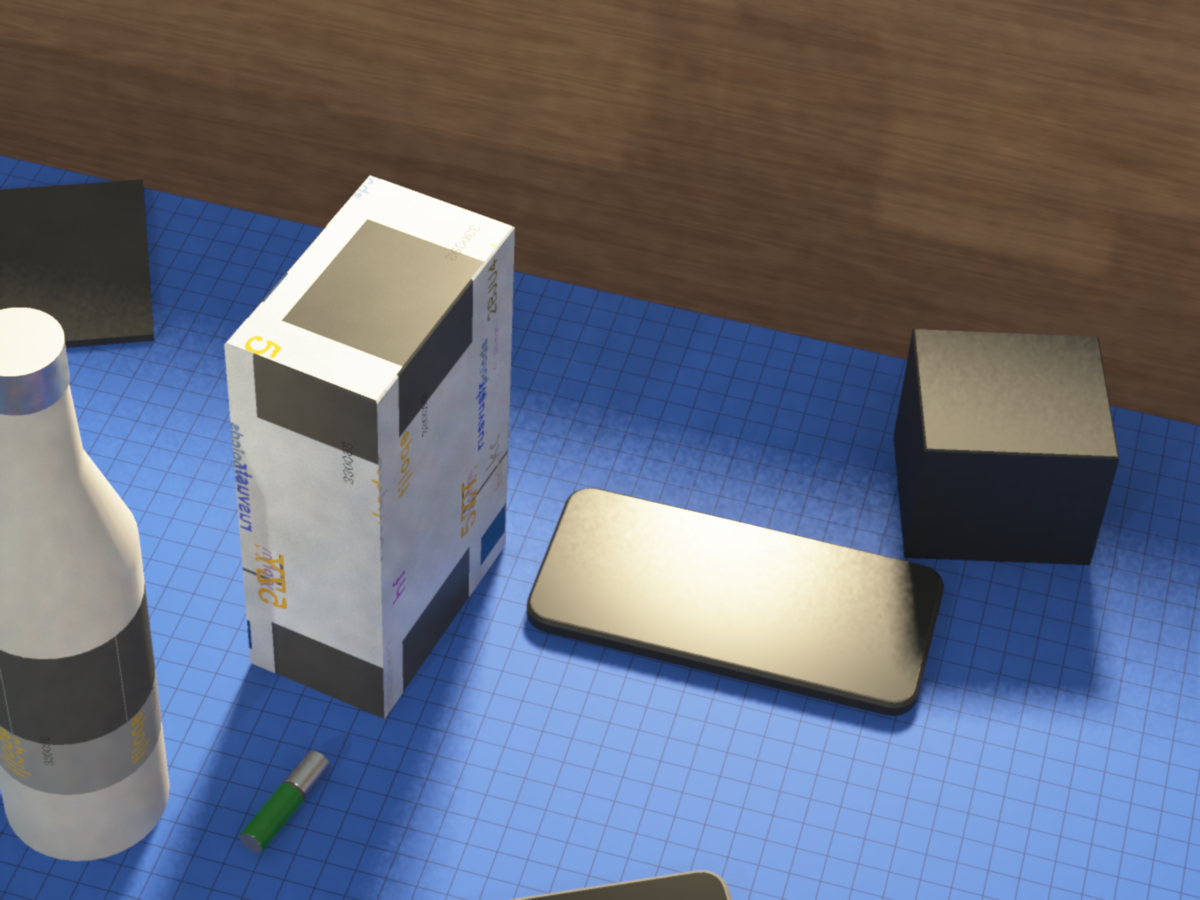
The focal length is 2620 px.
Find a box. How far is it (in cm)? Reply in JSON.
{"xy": [373, 441], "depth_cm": 88.6}
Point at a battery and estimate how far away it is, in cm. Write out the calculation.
Position in the image: (284, 801)
Endpoints: (246, 847), (323, 755)
Span in the image = √((323 - 246)² + (847 - 755)²) = 120 px
Real span ≈ 4.5 cm
Depth = focal length × real span / span in the image = 2620 × 4.5 / 120 = 98.2 cm
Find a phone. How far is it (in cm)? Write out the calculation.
Position in the image: (738, 601)
Endpoints: (546, 553), (929, 646)
Span in the image = √((929 - 546)² + (646 - 553)²) = 394 px
Real span ≈ 15.6 cm
Depth = focal length × real span / span in the image = 2620 × 15.6 / 394 = 103.7 cm
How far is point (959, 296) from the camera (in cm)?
135.1
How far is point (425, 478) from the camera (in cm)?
94.2
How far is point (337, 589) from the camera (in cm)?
95.2
